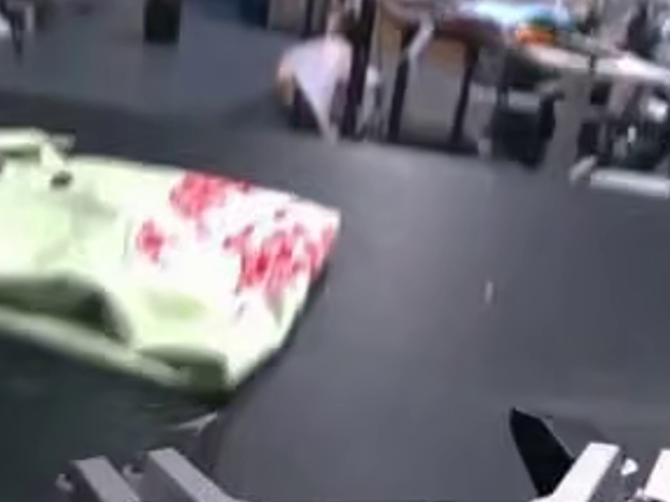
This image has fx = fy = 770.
Find the depth of point (x=295, y=484). Round it. Reply in plain English.

I'd estimate 0.3 m.

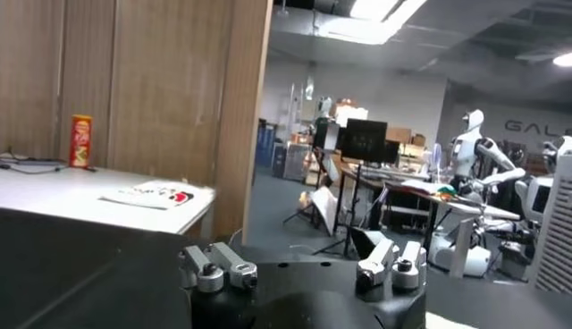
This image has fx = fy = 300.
Find the depth of point (x=334, y=32). Round it. Reply in plain English.

I'd estimate 6.2 m.

